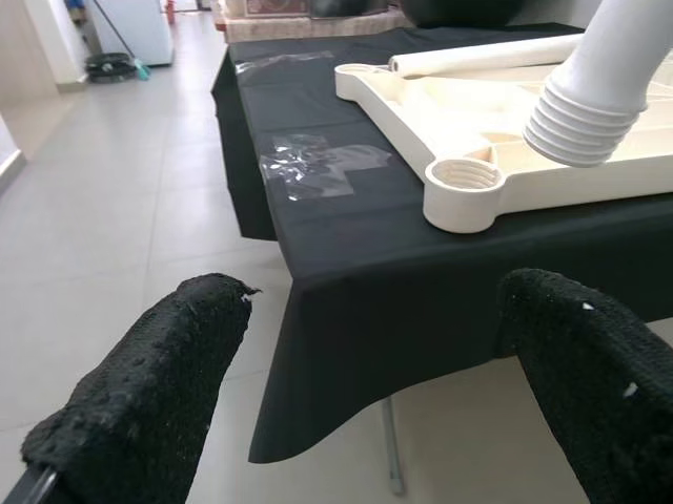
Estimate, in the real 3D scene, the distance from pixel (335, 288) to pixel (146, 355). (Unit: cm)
21
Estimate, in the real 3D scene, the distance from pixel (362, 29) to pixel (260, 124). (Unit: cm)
93
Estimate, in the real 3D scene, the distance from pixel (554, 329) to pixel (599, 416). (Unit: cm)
2
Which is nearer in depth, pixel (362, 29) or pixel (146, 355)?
pixel (146, 355)
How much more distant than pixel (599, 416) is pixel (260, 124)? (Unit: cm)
45
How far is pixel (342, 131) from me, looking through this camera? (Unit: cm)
49
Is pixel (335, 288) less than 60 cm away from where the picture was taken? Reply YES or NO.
YES
